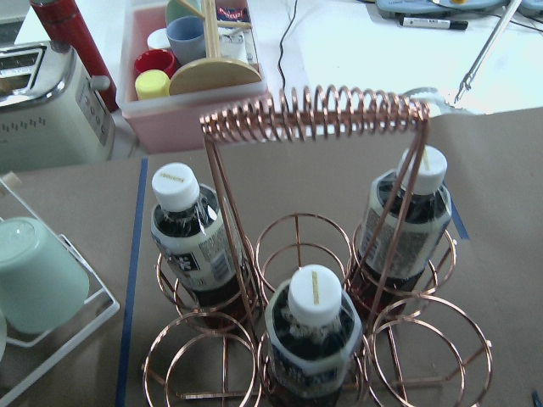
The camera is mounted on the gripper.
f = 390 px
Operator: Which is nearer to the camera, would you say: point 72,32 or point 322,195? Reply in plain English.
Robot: Point 322,195 is closest.
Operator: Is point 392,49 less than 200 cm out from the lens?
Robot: Yep.
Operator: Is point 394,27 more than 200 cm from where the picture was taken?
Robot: Nope.
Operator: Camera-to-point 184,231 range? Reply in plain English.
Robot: It's 29.1 cm away.
